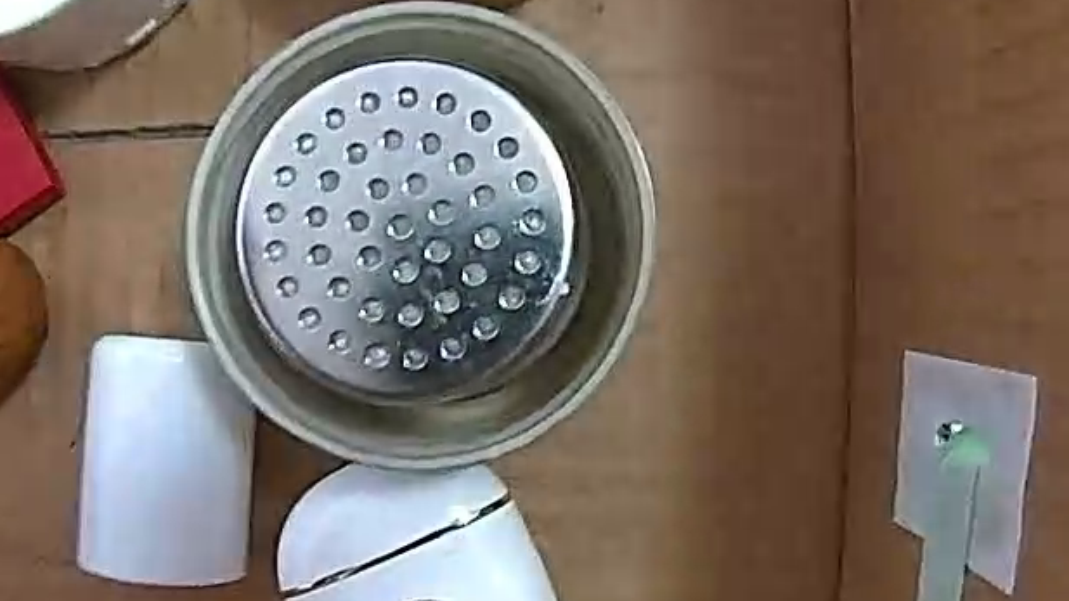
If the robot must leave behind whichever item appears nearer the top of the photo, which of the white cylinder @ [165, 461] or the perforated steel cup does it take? the white cylinder
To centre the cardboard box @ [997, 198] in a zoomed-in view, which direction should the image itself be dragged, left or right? left
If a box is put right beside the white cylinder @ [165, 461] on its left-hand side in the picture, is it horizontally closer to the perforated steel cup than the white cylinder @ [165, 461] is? no
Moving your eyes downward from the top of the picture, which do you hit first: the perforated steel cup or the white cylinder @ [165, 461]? the perforated steel cup
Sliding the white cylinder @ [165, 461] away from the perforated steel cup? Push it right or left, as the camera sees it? left
